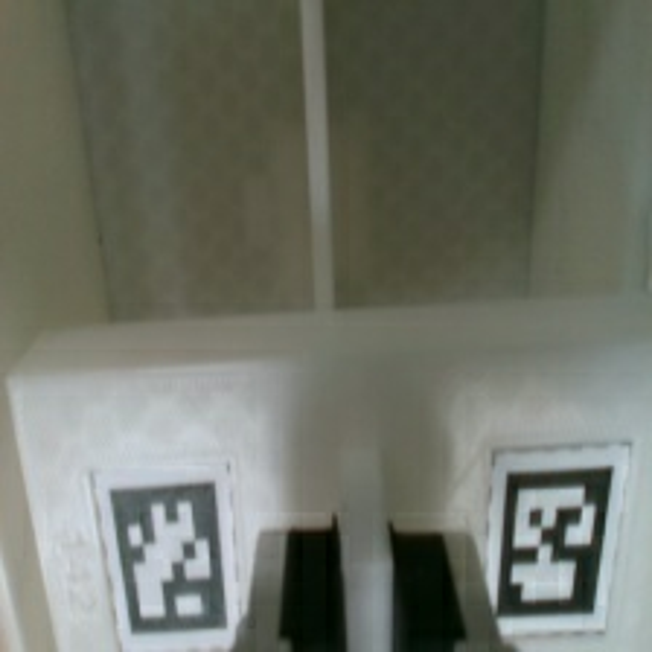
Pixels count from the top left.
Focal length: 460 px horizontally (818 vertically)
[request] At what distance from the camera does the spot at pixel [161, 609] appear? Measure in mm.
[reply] Roughly 84 millimetres
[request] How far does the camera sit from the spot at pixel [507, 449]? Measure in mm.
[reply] Roughly 77 millimetres
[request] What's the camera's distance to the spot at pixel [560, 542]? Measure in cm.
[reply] Roughly 8.0 centimetres
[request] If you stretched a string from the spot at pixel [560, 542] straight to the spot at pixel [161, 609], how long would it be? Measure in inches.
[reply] Roughly 2.8 inches
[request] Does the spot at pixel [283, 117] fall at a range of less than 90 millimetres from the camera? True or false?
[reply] False
